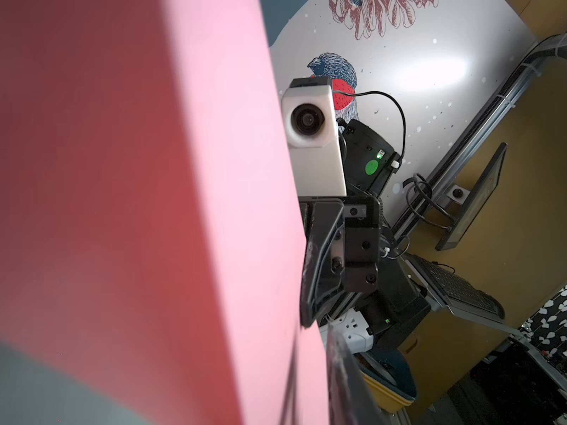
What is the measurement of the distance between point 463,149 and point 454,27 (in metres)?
0.255

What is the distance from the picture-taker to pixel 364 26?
0.499 metres

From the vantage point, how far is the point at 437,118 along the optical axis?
56.1cm

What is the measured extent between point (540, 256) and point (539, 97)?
0.507m

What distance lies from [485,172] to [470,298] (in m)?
0.342

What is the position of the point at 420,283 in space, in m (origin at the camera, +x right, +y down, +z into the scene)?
(0.335, 0.163, 0.559)

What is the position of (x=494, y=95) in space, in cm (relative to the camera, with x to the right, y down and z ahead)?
(51.1, -26.5, 53.1)

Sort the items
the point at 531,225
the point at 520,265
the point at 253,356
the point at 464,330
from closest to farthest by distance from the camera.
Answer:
the point at 253,356, the point at 531,225, the point at 520,265, the point at 464,330

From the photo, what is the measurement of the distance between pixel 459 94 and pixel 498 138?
204mm

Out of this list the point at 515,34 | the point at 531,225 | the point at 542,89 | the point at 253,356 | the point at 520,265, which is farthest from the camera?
the point at 520,265

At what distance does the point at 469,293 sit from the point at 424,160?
36.3 cm

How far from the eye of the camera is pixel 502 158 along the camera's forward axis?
17.92 inches

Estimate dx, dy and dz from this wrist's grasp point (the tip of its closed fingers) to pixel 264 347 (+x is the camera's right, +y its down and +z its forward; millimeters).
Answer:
(-14, -8, -18)

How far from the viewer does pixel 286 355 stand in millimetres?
92

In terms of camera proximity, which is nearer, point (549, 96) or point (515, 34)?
point (515, 34)

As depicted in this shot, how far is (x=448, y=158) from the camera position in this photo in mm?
581

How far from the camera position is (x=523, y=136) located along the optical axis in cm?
61.6

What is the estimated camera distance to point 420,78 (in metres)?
0.530

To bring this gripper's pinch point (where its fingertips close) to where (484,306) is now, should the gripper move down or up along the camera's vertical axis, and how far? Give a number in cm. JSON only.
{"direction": "down", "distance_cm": 19.4}

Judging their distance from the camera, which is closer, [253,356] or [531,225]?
[253,356]

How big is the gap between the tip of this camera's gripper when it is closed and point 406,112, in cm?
61.6

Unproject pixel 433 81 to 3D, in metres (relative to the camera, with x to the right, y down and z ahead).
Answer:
(0.357, -0.290, 0.532)

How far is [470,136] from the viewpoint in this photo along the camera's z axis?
0.549 meters

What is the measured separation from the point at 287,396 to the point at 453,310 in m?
0.549

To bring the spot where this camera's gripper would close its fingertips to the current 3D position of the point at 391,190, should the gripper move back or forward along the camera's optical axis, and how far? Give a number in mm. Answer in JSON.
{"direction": "forward", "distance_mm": 533}

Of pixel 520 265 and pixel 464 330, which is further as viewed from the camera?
pixel 464 330

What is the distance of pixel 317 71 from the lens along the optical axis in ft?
1.758
